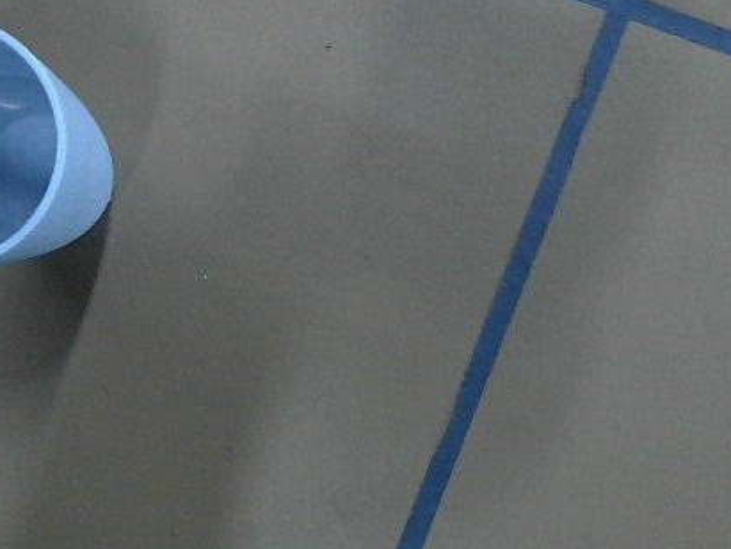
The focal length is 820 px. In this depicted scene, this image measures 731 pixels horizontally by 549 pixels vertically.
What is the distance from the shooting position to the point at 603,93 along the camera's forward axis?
0.35 meters

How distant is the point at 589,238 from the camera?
353mm

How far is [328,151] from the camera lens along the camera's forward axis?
0.35m

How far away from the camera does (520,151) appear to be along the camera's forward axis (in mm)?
350

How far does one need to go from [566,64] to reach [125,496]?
0.26 meters

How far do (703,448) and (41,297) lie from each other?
28.5 cm

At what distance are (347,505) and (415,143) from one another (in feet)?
0.51

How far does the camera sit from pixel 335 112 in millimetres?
346

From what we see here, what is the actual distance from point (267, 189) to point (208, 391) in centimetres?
9.0

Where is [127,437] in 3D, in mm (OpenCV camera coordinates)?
(-101, 70, 345)

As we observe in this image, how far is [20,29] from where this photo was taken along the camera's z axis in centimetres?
33.9

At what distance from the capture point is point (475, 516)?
13.88 inches

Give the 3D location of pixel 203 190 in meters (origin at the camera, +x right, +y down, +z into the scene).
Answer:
(-0.069, -0.036, 0.344)

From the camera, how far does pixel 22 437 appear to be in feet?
1.12

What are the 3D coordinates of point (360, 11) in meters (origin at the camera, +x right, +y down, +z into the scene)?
(-0.002, -0.111, 0.346)

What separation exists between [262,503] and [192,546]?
0.114 ft

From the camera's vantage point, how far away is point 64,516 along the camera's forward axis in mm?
344

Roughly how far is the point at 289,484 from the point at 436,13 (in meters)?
0.21
